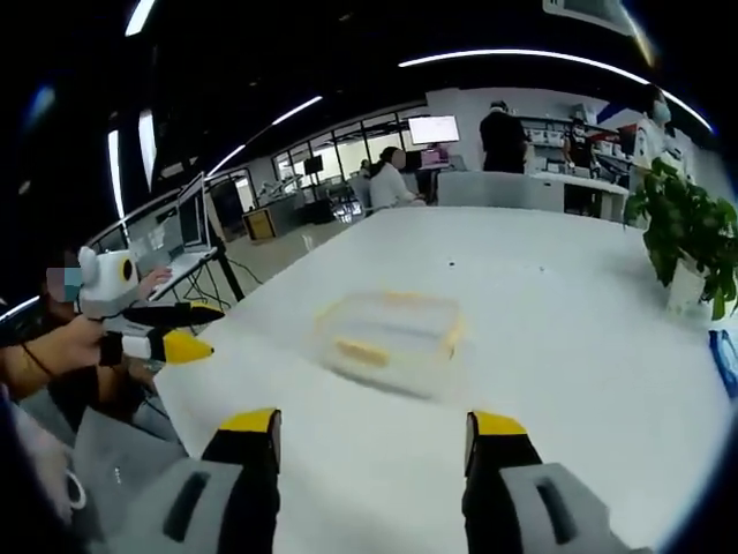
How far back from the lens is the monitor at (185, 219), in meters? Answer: I'd estimate 0.671 meters.
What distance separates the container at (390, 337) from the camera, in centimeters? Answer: I'd estimate 36.8 centimeters.
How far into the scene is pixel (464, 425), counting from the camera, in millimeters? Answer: I'd say 218 millimeters.
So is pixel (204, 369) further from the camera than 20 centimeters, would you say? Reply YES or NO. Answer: YES
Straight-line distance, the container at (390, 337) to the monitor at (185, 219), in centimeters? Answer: Roughly 85.2 centimeters.
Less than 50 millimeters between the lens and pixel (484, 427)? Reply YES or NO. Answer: NO
